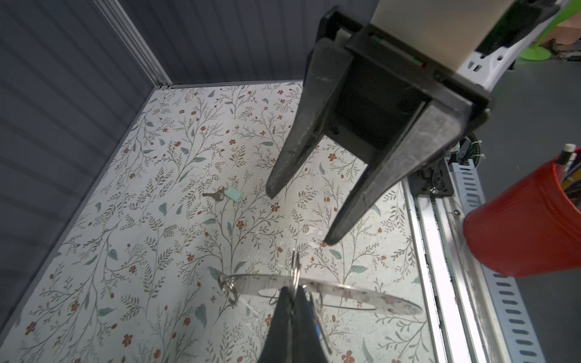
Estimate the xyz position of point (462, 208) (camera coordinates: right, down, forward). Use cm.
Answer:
(30.8, 4.5, 36.5)

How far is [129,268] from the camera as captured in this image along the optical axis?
1.282ft

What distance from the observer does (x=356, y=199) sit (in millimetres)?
96

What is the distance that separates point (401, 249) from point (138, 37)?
2.814ft

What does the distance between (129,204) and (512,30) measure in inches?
25.15

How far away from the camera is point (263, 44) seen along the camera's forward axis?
0.592 meters

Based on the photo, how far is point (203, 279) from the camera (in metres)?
0.364

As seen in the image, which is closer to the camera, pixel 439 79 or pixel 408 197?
pixel 439 79

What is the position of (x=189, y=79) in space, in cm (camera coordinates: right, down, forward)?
(-35.7, -33.6, 72.0)

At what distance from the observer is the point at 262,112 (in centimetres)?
54.9

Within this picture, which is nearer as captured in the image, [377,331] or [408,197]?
[377,331]

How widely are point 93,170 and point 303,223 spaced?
1.852 ft

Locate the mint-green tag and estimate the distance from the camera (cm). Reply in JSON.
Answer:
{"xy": [234, 194], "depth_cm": 44.0}

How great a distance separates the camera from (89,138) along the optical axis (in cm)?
51.9

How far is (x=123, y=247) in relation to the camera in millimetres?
413

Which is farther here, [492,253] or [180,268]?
[180,268]

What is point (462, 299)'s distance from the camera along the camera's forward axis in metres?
0.304

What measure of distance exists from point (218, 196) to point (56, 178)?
374 mm
